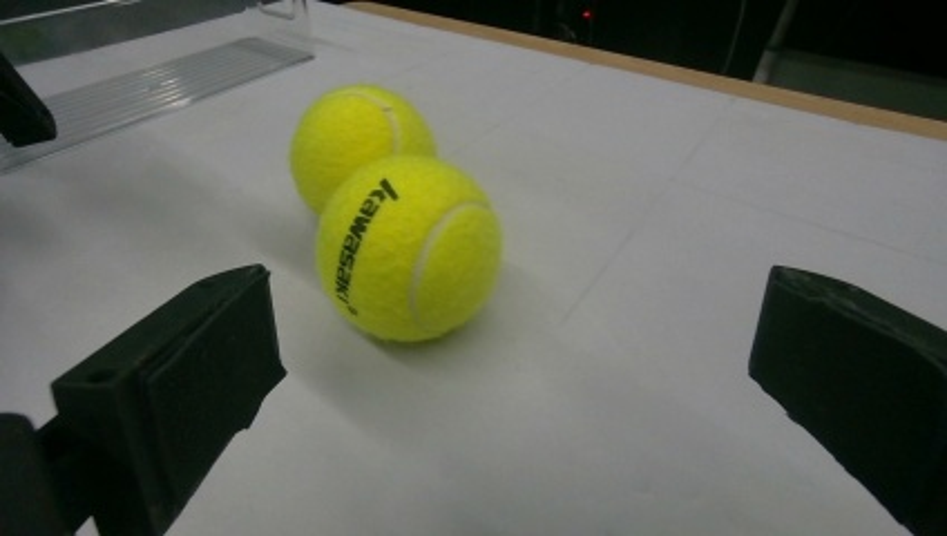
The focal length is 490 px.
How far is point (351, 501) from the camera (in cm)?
14.3
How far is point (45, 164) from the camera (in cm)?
28.6
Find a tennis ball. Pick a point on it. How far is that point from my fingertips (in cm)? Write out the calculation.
Where the fingertips would meet: at (511, 296), depth ~ 11.2 cm
Tennis ball: at (409, 240), depth ~ 14.7 cm
Ahead = object depth - fingertip depth = 14.7 - 11.2 = 3.5 cm
Right of the fingertips ~ -2.8 cm
Down from the fingertips ~ -1.5 cm
Total distance = sqrt(ahead**2 + right**2 + down**2) = sqrt(3.5**2 + (-2.8)**2 + (-1.5)**2) = 4.7 cm
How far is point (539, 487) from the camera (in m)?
0.146
